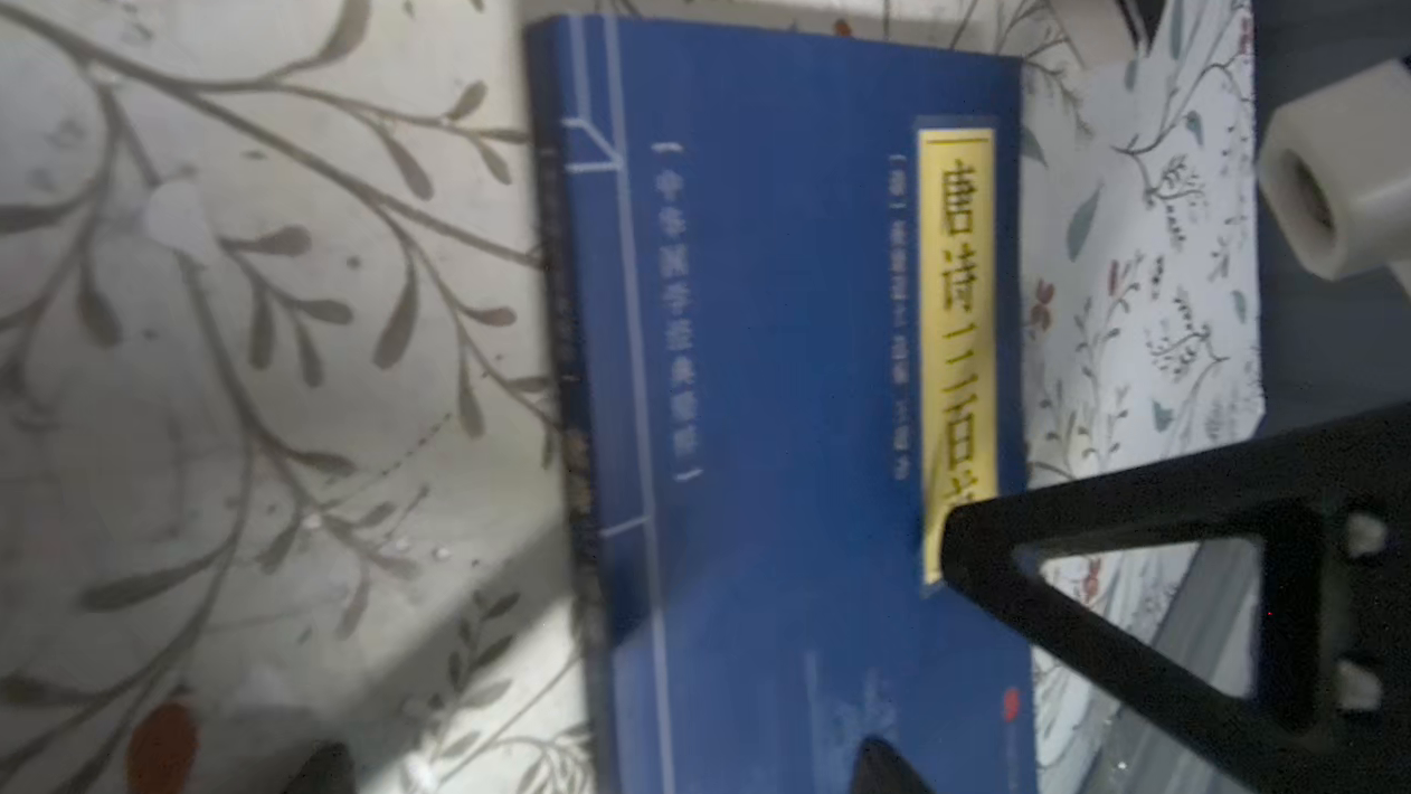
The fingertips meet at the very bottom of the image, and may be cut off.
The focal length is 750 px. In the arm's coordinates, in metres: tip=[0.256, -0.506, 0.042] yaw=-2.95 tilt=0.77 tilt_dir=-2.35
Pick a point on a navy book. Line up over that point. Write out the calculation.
Navy book: at (779, 182)
Spot straight below the gripper: (507, 707)
Gap right in the picture ~ 0.044 m
Gap up in the picture ~ 0.075 m
Picture right, in the arm's axes = (cos(yaw), sin(yaw)) = (cos(-2.95), sin(-2.95)) = (-0.982, -0.190)
Picture up, in the arm's axes = (-sin(yaw), cos(yaw)) = (0.190, -0.982)
Move = gap right * picture right + gap up * picture up = 0.044 * (-0.982, -0.190) + 0.075 * (0.190, -0.982) = (-0.029, -0.082) m
Target = tip + move = (0.256, -0.506) + (-0.029, -0.082) = (0.227, -0.588) m
Distance to move = sqrt((-0.029)**2 + (-0.082)**2) = 0.087 m
Lined up before moving (within 0.02 m)? 0.087 >= 0.02, so no
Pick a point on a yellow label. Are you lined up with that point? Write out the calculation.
Yellow label: at (958, 350)
Spot straight below the gripper: (507, 707)
Gap right in the picture ~ 0.103 m
Gap up in the picture ~ 0.046 m
Picture right, in the arm's axes = (cos(yaw), sin(yaw)) = (cos(-2.95), sin(-2.95)) = (-0.982, -0.190)
Picture up, in the arm's axes = (-sin(yaw), cos(yaw)) = (0.190, -0.982)
Move = gap right * picture right + gap up * picture up = 0.103 * (-0.982, -0.190) + 0.046 * (0.190, -0.982) = (-0.092, -0.065) m
Target = tip + move = (0.256, -0.506) + (-0.092, -0.065) = (0.164, -0.571) m
Distance to move = sqrt((-0.092)**2 + (-0.065)**2) = 0.113 m
Lined up (within 0.02 m)? 0.113 >= 0.02, so no
